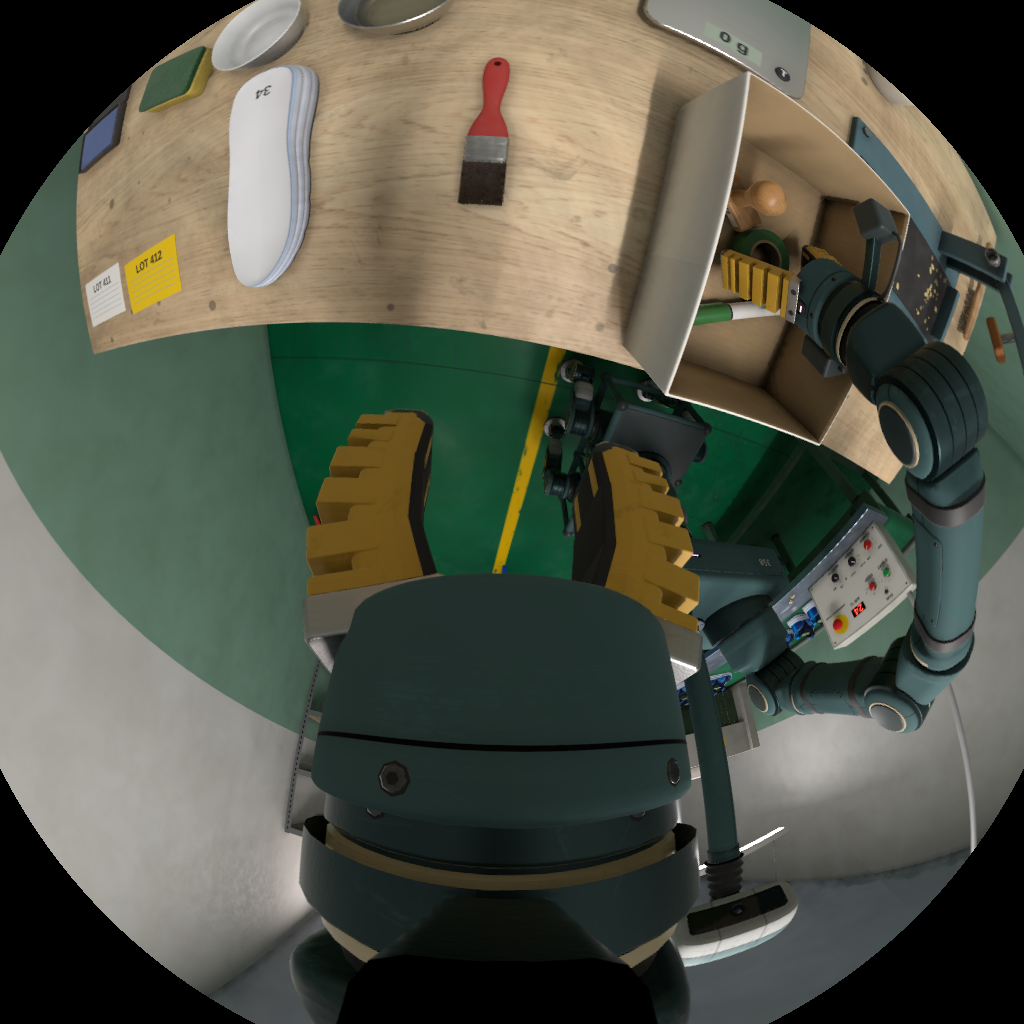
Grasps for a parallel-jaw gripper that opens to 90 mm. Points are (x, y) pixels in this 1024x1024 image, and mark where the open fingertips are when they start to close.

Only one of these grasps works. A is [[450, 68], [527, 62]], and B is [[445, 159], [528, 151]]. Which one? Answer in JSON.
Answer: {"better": "B", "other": "off_balance"}

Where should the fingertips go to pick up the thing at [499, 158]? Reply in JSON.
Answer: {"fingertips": [[453, 127], [523, 128]]}

